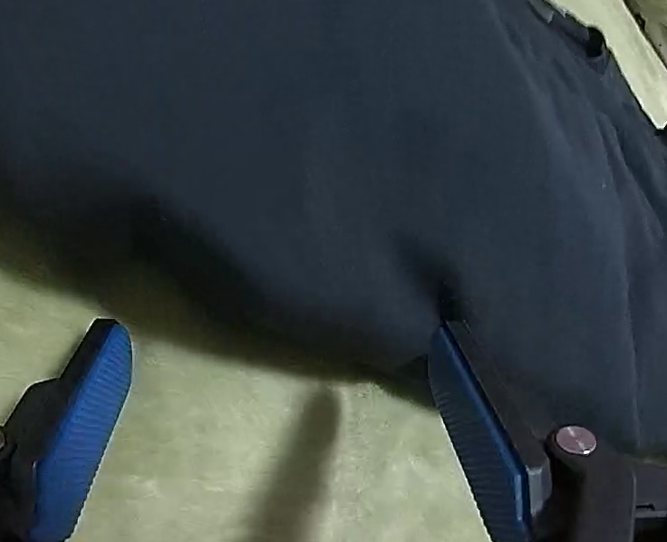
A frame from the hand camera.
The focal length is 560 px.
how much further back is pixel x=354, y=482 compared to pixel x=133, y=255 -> 2.6 cm
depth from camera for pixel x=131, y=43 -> 10.7 cm
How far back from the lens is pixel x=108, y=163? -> 9.9 cm
